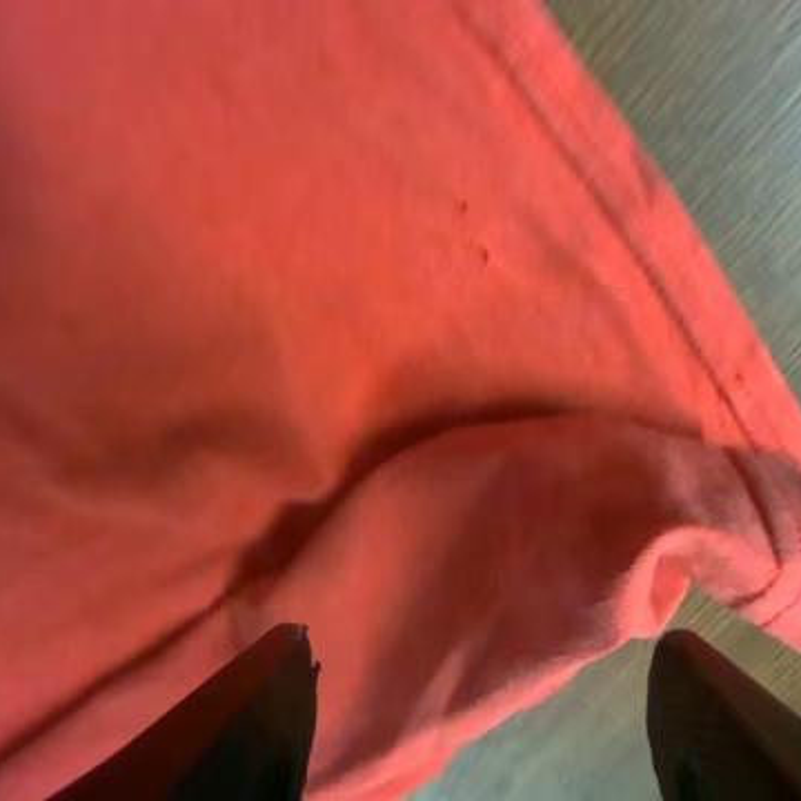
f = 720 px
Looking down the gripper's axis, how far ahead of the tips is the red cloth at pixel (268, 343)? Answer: Around 10 cm.
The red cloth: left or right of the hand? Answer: Left.
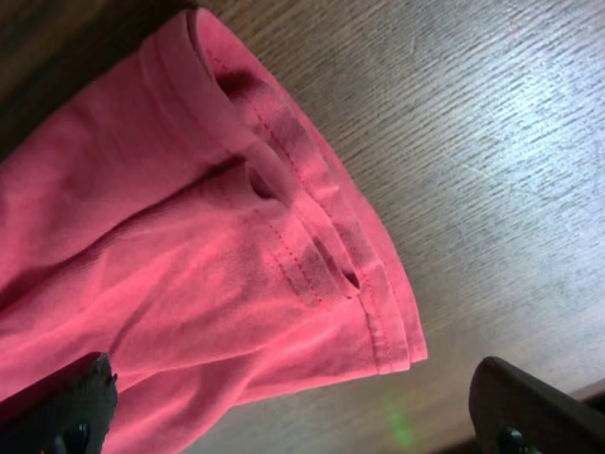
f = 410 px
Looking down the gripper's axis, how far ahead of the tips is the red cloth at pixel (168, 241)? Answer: Around 5 cm.
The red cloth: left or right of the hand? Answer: Left.
